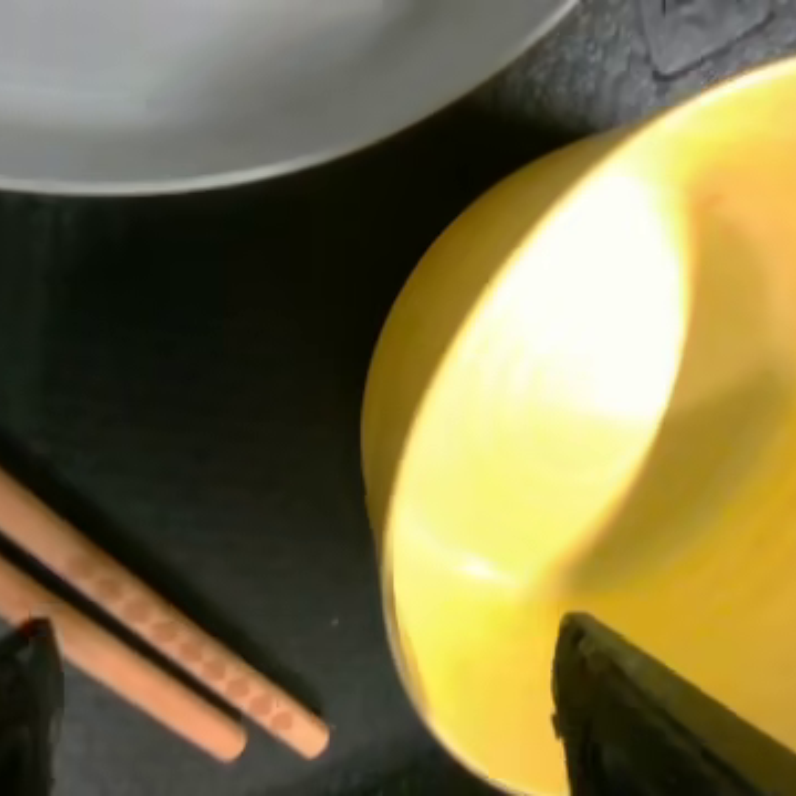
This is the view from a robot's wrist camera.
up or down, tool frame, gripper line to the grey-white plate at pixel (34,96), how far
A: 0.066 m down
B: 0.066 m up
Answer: B
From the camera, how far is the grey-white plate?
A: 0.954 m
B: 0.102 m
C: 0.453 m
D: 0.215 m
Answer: B
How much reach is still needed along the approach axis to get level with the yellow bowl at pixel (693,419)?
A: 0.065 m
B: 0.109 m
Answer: A
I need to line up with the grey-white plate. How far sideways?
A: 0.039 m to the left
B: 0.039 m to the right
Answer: A
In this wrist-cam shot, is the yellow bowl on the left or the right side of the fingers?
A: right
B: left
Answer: A
